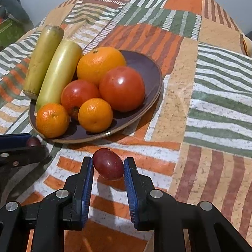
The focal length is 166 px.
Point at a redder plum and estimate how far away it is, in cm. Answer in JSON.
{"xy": [108, 163], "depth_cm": 11.2}
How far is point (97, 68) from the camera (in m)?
0.191
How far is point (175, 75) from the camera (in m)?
0.207
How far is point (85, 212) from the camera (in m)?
0.071
